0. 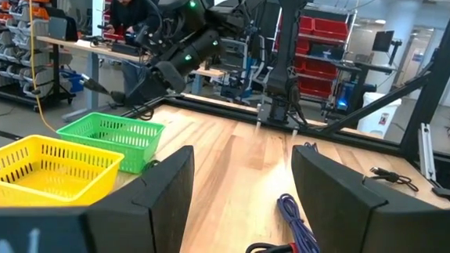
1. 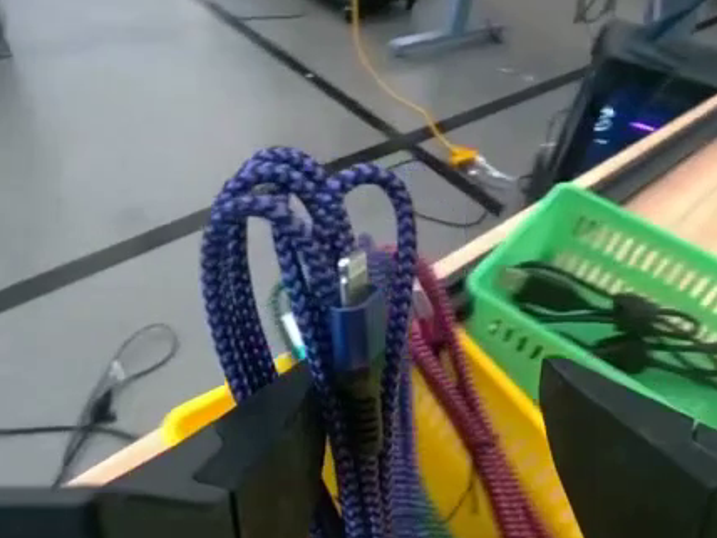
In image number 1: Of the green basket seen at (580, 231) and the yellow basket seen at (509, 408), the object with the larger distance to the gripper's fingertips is the green basket.
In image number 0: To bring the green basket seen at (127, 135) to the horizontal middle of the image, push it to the right.
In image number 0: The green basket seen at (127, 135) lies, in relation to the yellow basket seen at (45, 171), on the right side of it in the image.
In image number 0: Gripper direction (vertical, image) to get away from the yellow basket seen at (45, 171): up.
